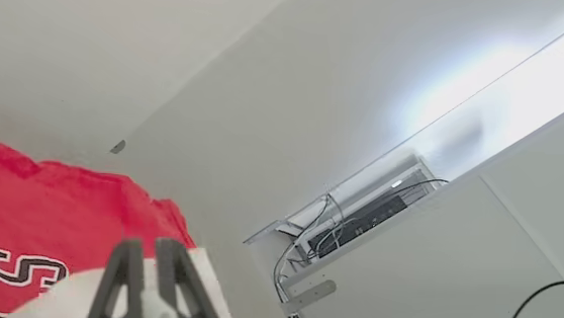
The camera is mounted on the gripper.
Does pixel column 397, row 262 lie beyond 3 feet of the camera?
yep
Depth reading at pixel column 215, row 38 in feet? Round it.
2 feet
From where the camera stands, is pixel column 423, row 238 or pixel column 221, row 60 closer?
pixel column 221, row 60
From where this photo was taken, how far away is pixel column 417, row 229 in feet? Round it.
5 feet
What depth does the camera see pixel column 499, row 210 at in feet? Round it.
5 feet
